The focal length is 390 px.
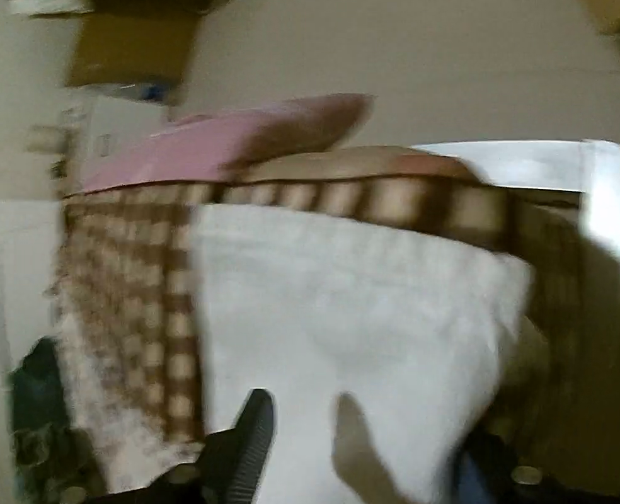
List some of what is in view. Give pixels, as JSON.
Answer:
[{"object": "brown checked bedspread", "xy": [130, 300]}, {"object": "pink pillow", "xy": [244, 142]}, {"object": "white pants", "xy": [351, 312]}]

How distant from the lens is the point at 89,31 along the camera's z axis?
1287mm

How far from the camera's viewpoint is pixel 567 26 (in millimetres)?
458

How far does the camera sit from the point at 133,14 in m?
1.413

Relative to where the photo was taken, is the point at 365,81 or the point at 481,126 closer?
the point at 481,126

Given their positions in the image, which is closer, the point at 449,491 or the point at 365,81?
the point at 449,491

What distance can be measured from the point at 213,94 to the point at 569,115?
1238 millimetres

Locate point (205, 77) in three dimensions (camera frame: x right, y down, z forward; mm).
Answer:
(-439, -723, 1460)

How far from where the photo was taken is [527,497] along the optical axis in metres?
0.058

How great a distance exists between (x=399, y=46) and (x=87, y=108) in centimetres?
132.4

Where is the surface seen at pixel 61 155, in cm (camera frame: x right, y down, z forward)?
(-113.0, -46.6, 147.4)

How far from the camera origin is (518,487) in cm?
6.1

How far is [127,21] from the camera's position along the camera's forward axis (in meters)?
1.400

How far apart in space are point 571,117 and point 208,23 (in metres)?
1.618

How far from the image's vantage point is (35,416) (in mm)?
1174

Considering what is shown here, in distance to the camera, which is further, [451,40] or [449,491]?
[451,40]

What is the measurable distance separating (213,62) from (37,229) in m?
1.071

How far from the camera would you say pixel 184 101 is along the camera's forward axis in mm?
1600
